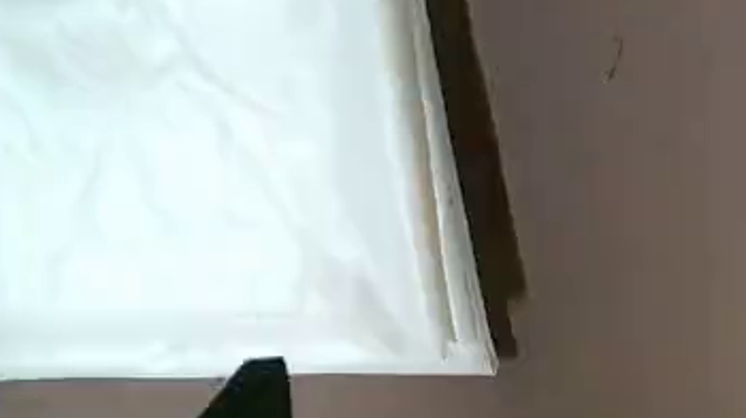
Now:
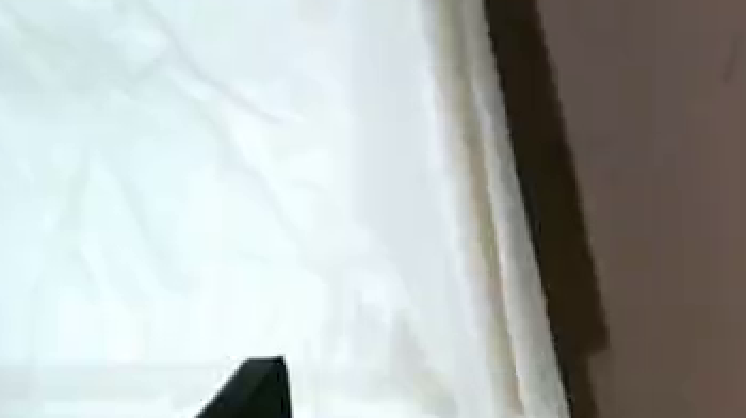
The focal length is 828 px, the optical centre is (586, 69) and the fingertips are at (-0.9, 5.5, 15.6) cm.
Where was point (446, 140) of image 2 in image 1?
[399, 138]
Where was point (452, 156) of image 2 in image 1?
[405, 151]
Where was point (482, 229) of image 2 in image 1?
[427, 208]
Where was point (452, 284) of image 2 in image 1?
[403, 249]
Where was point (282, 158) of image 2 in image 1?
[270, 145]
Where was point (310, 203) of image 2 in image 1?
[290, 181]
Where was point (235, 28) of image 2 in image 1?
[236, 39]
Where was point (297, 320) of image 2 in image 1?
[274, 278]
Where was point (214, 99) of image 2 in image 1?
[216, 94]
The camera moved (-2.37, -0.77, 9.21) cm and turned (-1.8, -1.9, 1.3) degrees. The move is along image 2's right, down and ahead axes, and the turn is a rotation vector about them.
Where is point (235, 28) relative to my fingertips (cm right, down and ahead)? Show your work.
Same point in image 1: (236, 39)
Lens distortion: small
Corrected for the turn = (236, 39) rotated by (1.8, 1.9, -1.3) degrees = (267, 21)
Shift in x = 267 - 235 = 32 px
Pixels from centre = 267 - 586 = -319 px
Depth = (focal length * move right - pixels from centre * move ahead) / shift = (828 * (-2.37) - (-319) * 9.21) / 32 = (-1962.36 - (-2937.99)) / 32 = 975.63 / 32 = 30.5 cm
Right of the camera = (x - centre x) * depth / focal length = (235 - 586) * 30.5 / 828 = -12.9 cm
Down from the camera = (y - centre y) * depth / focal length = (28 - 69) * 30.5 / 828 = -1.5 cm
From the fingertips = (right, down, depth) - fingertips = (-12.9, -1.5, 30.5) - (-0.9, 5.5, 15.6) = (-12.0, -7.0, 14.9) cm
Between the fingers? no
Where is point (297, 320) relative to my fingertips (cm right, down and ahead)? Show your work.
Same point in image 1: (274, 278)
Lens distortion: small
Corrected for the turn = (274, 278) rotated by (1.8, 1.9, -1.3) degrees = (312, 255)
Shift in y = 255 - 320 = -65 px
Pixels from centre = 255 - 69 = 186 px
Depth = (focal length * move down - pixels from centre * move ahead) / shift = (828 * (-0.77) - 186 * 9.21) / (-65) = (-637.56 - 1713.06) / (-65) = -2350.62 / (-65) = 36.2 cm
Right of the camera = (x - centre x) * depth / focal length = (297 - 586) * 36.2 / 828 = -12.6 cm
Down from the camera = (y - centre y) * depth / focal length = (320 - 69) * 36.2 / 828 = 11.0 cm
From the fingertips = (right, down, depth) - fingertips = (-12.6, 11.0, 36.2) - (-0.9, 5.5, 15.6) = (-11.7, 5.5, 20.6) cm
Between the fingers? no
